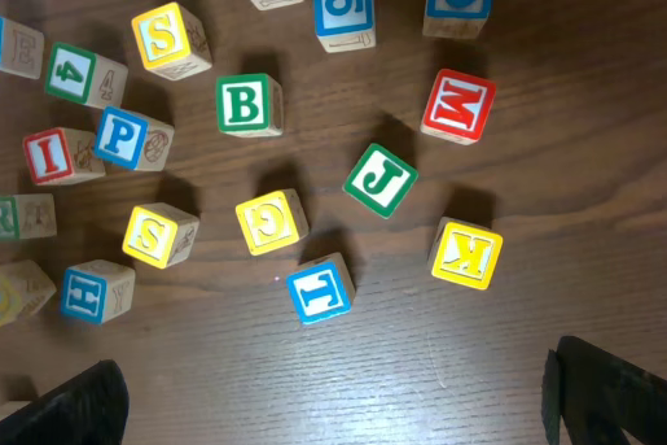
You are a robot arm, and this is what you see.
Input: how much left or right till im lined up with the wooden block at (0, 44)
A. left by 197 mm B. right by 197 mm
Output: A
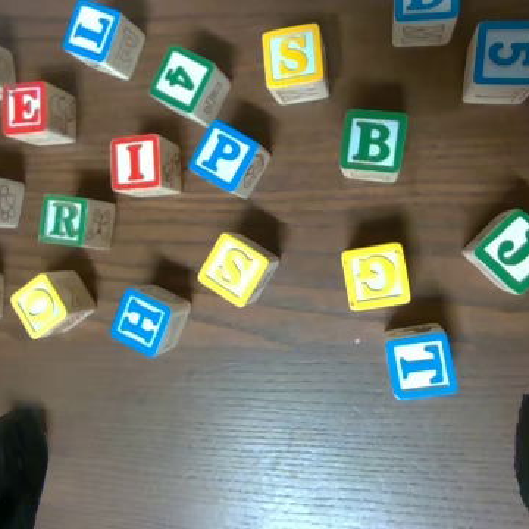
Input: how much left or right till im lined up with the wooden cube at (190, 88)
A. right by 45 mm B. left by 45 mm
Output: B
